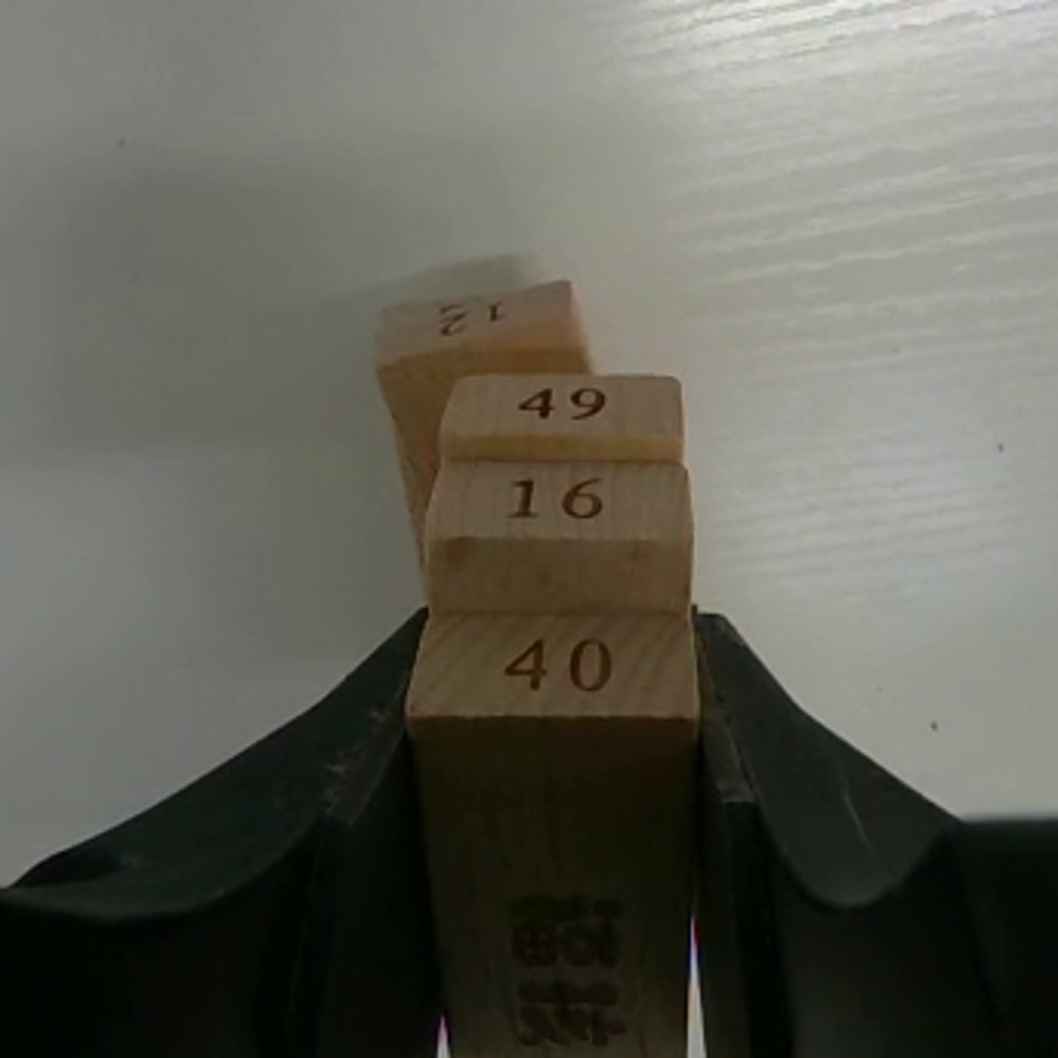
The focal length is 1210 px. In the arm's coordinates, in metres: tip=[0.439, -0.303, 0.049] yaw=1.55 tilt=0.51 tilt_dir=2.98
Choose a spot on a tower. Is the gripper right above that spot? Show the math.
Tower: at (559, 491)
Where the gripper would land: (570, 633)
Offset right in the image ≈ -0.002 m
Offset up in the image ≈ 0.027 m
Image right, in the arm's axes = (cos(yaw), sin(yaw)) = (cos(1.55), sin(1.55)) = (0.021, 1.000)
Image up, in the arm's axes = (-sin(yaw), cos(yaw)) = (-1.000, 0.021)
Move = offset right × image right + offset up × image up = -0.002 × (0.021, 1.000) + 0.027 × (-1.000, 0.021) = (-0.027, -0.001) m
Goal = tip + move = (0.439, -0.303) + (-0.027, -0.001) = (0.412, -0.304) m
Distance to move = √((-0.027)² + (-0.001)²) = 0.027 m
Lined up (within 0.02 m)? 0.027 ≥ 0.02, so no
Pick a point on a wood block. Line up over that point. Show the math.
Wood block: at (553, 976)
Where the gripper would land: (570, 633)
Offset right in the image ≈ -0.005 m
Offset up in the image ≈ -0.018 m
Image right, in the arm's axes = (cos(yaw), sin(yaw)) = (cos(1.55), sin(1.55)) = (0.021, 1.000)
Image up, in the arm's axes = (-sin(yaw), cos(yaw)) = (-1.000, 0.021)
Move = offset right × image right + offset up × image up = -0.005 × (0.021, 1.000) + (-0.018) × (-1.000, 0.021) = (0.018, -0.005) m
Goal = tip + move = (0.439, -0.303) + (0.018, -0.005) = (0.457, -0.308) m
Distance to move = √(0.018² + (-0.005)²) = 0.019 m
Already lined up (within 0.02 m)? 0.019 < 0.02, so yes
